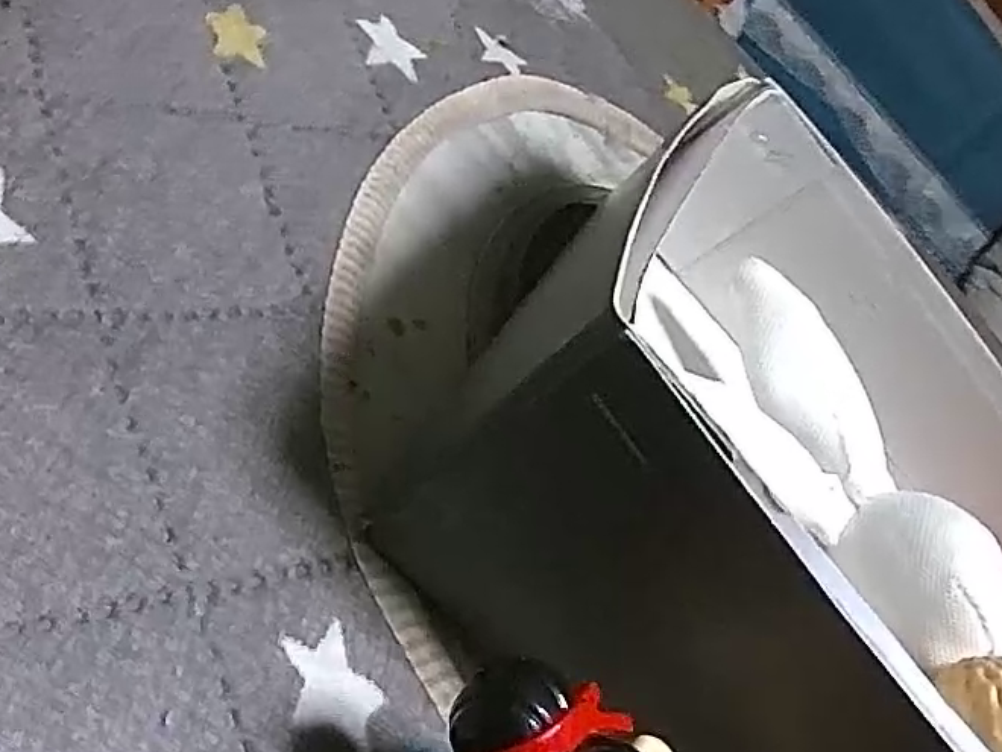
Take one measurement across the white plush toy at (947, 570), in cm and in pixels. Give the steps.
Actual span ≈ 4.4 cm
Edge pixels: (942, 665), (952, 503)
Apparent span = √((952 - 942)² + (665 - 503)²) = 162 px
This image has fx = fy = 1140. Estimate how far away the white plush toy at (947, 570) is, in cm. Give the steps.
Distance = focal length × actual span / apparent span = 1140 × 4.4 / 162 = 31.0 cm
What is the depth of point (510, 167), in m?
0.31
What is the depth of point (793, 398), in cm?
30.5
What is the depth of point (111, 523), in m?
0.16
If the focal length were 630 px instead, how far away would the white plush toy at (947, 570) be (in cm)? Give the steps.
Distance = focal length × actual span / apparent span = 630 × 4.4 / 162 = 17.1 cm
